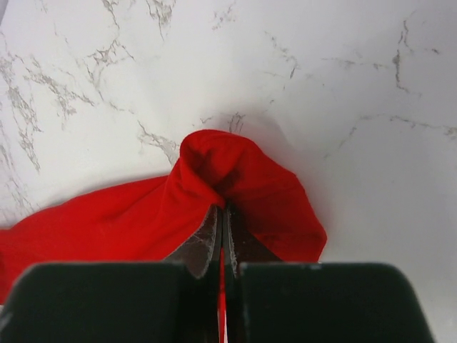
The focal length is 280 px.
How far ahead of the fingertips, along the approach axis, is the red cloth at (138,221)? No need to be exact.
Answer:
about 2 centimeters
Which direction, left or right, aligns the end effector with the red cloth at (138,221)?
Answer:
left
